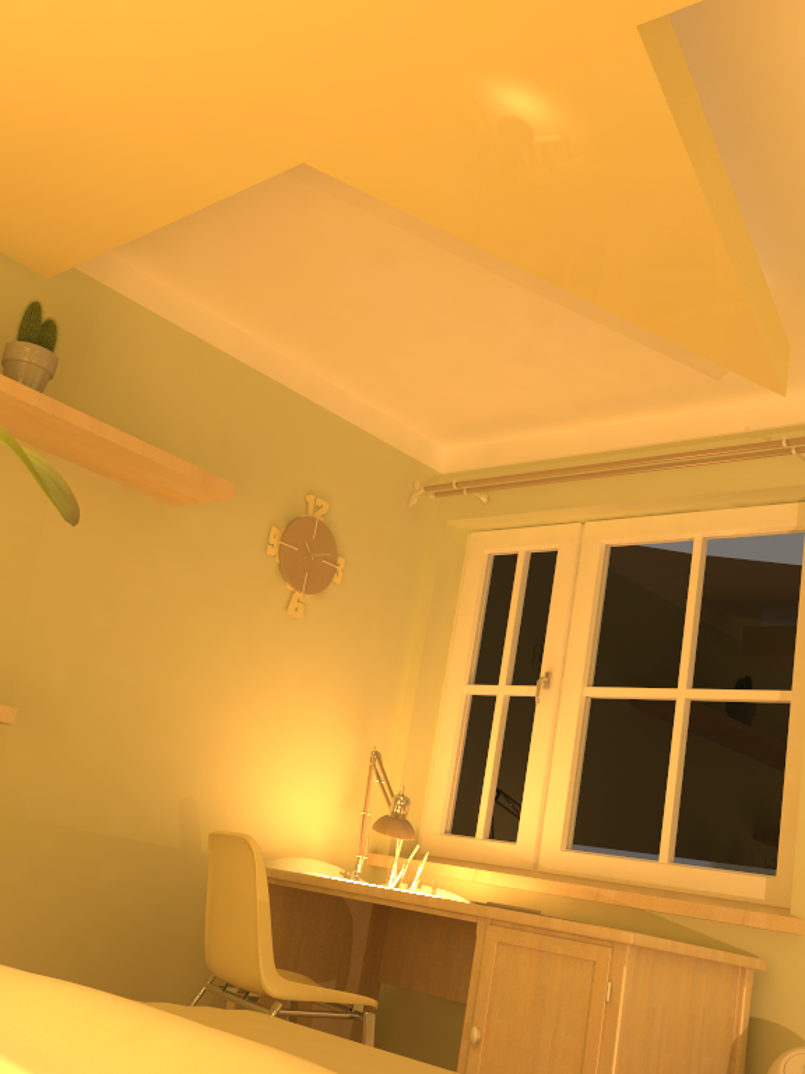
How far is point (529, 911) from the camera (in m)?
3.43
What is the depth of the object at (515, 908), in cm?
340.4
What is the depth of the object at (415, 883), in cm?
407.6
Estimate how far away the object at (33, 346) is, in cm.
336.4
